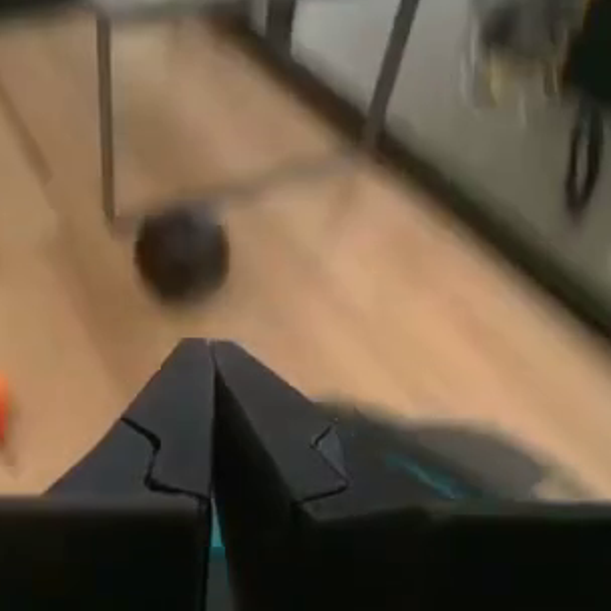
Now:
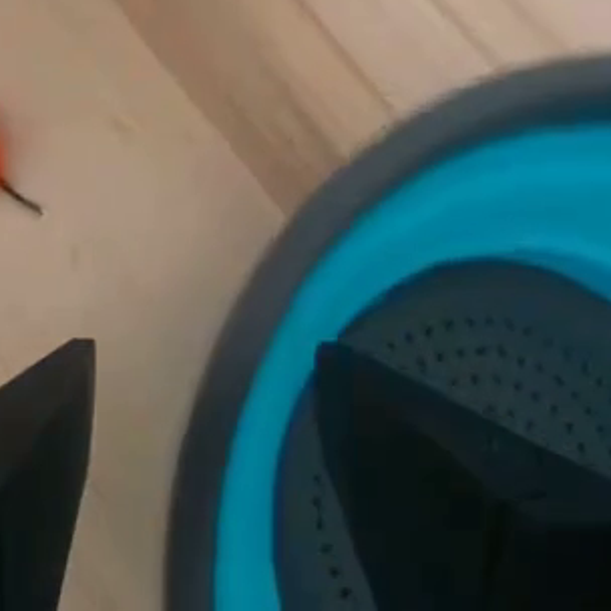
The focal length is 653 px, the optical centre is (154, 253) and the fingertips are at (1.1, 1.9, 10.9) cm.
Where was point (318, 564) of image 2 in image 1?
out of view
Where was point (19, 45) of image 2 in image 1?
[36, 369]
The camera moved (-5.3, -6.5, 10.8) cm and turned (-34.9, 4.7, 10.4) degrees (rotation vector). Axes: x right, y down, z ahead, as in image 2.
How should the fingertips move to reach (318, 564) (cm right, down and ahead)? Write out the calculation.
Same point in image 1: out of view, so can't triangulate
Depth ≈ 17.3 cm
Right of the camera = (x - centre x) · depth / focal length = (318 - 154) · 17.3 / 653 = 4.3 cm
Down from the camera = (y - centre y) · depth / focal length = (564 - 253) · 17.3 / 653 = 8.2 cm
Offset = (right, down, depth) - fingertips = (4.3, 8.2, 17.3) - (1.1, 1.9, 10.9) = (3.2, 6.3, 6.4) cm
Between the fingers? no
